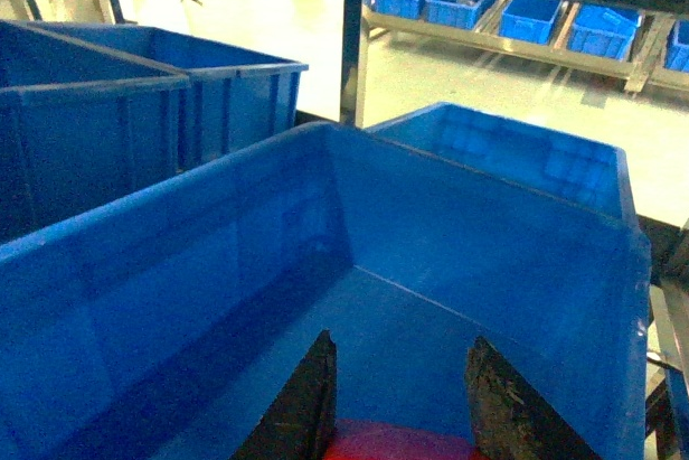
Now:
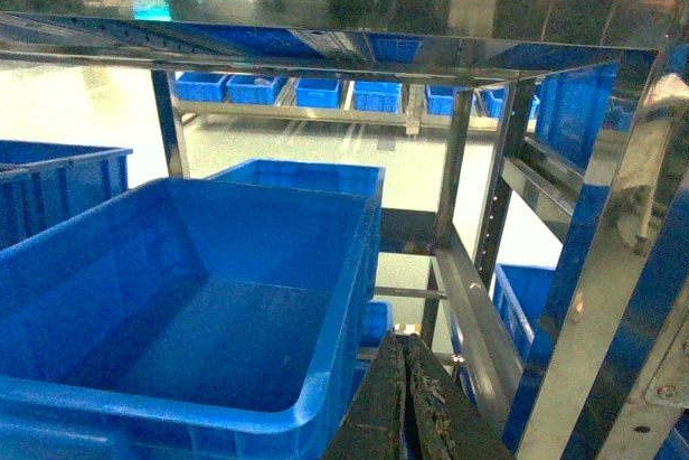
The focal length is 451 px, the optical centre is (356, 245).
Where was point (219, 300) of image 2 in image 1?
[360, 305]
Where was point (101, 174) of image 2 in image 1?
[269, 90]
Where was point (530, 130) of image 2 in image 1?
out of view
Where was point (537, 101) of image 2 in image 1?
out of view
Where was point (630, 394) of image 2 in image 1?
out of view
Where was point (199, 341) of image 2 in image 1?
hidden
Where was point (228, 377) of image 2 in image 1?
hidden
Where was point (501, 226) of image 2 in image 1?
out of view
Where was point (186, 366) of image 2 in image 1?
hidden
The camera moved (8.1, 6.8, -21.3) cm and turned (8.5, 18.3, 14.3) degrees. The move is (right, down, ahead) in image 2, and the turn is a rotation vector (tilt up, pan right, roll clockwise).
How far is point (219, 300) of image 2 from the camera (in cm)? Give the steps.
Match in image 1: (360, 305)
Lens distortion: small
With the camera's turn undone = (360, 305) rotated by (-8.5, -18.3, -14.3) degrees = (236, 395)
Shift in y = 395 - 300 = 95 px
Pixels from centre = 395 - 245 = 150 px
Depth = (focal length · move down - pixels from centre · move ahead) / shift = (451 · 6.8 - 150 · (-21.3)) / 95 = (3066.8 - (-3195)) / 95 = 6261.8 / 95 = 65.9 cm
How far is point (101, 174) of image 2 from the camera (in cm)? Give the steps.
Match in image 1: (269, 90)
Lens distortion: small
With the camera's turn undone = (269, 90) rotated by (-8.5, -18.3, -14.3) degrees = (79, 193)
Shift in x = 79 - 101 = -22 px
Pixels from centre = 79 - 356 = -277 px
Depth = (focal length · move right - pixels from centre · move ahead) / shift = (451 · 8.1 - (-277) · (-21.3)) / (-22) = (3653.1 - 5900.1) / (-22) = -2247 / (-22) = 102.1 cm
